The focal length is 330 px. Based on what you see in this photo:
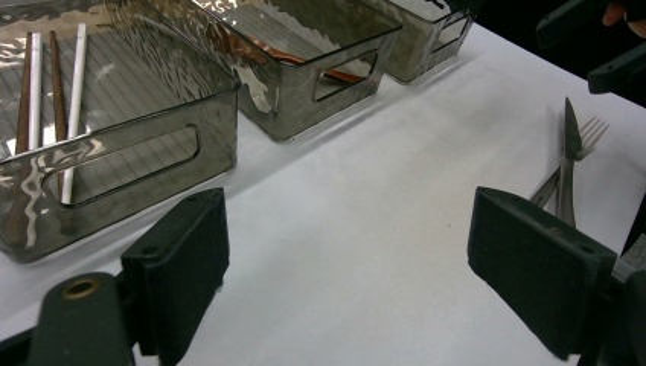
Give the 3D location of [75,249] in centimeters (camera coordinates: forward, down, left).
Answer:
(20.0, 4.1, 15.1)

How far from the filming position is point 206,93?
25.1 cm

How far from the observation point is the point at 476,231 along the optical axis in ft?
0.298

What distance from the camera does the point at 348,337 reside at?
0.198 m

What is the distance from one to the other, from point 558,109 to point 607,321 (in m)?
0.460

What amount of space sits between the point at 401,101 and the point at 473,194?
133 millimetres

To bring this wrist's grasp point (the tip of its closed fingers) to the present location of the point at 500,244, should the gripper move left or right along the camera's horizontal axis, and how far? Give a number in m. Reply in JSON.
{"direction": "right", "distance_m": 0.034}

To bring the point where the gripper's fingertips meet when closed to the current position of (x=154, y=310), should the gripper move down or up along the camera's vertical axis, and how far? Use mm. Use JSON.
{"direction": "down", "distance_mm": 19}

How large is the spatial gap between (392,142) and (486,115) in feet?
0.476

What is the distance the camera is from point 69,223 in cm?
18.8

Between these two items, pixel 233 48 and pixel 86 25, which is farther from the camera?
pixel 86 25

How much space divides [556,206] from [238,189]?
28.4 cm

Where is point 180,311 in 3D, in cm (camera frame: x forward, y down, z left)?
(7.0, 2.8, 3.0)

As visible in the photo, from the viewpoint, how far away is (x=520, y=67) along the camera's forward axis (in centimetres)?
48.0

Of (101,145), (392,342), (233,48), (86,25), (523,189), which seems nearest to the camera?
(101,145)

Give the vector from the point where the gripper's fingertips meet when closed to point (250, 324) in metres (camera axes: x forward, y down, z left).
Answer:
(0.080, 0.076, 0.052)

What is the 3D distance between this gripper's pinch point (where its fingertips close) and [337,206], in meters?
0.147

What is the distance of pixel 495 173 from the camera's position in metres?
0.320

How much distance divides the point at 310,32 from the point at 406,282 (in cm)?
32.3

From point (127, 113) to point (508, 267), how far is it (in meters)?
0.300

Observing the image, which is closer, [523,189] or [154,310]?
[154,310]

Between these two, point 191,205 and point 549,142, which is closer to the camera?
point 191,205

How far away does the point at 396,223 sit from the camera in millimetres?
259

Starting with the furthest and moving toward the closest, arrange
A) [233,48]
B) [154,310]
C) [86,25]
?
[86,25], [233,48], [154,310]

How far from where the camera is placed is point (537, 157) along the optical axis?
349 millimetres

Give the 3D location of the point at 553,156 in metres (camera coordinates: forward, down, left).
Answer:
(0.356, -0.029, -0.253)

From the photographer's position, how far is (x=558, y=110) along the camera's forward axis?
1.383 feet
